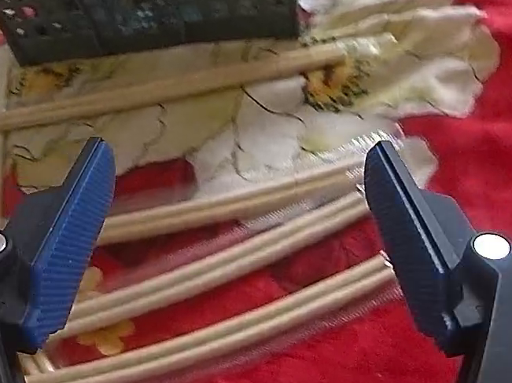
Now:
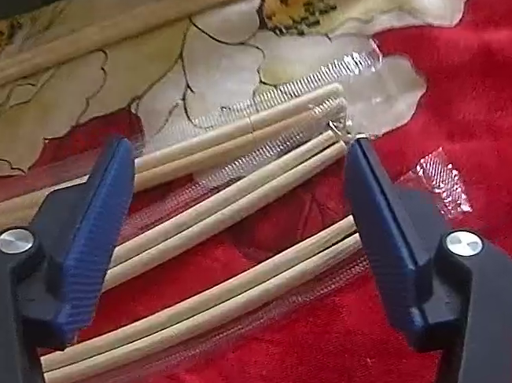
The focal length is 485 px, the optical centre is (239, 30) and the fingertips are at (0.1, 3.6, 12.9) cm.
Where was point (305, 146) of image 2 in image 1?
[336, 203]
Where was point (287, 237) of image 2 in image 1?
[317, 274]
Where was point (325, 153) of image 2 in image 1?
[352, 210]
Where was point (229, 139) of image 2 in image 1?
[271, 192]
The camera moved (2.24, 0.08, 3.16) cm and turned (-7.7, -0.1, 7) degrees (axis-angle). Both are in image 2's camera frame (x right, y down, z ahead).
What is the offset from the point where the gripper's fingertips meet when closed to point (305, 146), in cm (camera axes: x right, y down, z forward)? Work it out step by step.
Same point in image 1: (336, 203)
Lens distortion: too large to triangulate
Estimated depth ≈ 14.3 cm
Right of the camera = (x - centre x) × depth / focal length = (305 - 239) × 14.3 / 485 = 1.9 cm
Down from the camera = (y - centre y) × depth / focal length = (146 - 30) × 14.3 / 485 = 3.4 cm
From the fingertips = (right, down, depth) - fingertips = (1.9, 3.4, 14.3) - (0.1, 3.6, 12.9) = (1.8, -0.2, 1.4) cm
Would closing now pinch that exact spot? maybe
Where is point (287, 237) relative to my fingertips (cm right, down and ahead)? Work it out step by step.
Same point in image 1: (317, 274)
Lens distortion: too large to triangulate
Estimated depth ≈ 12.9 cm
Right of the camera ≈ 1.4 cm
Down from the camera ≈ 5.9 cm
From the fingertips = (right, down, depth) - fingertips = (1.4, 5.9, 12.9) - (0.1, 3.6, 12.9) = (1.3, 2.3, 0.0) cm
Would closing now pinch that exact spot? no
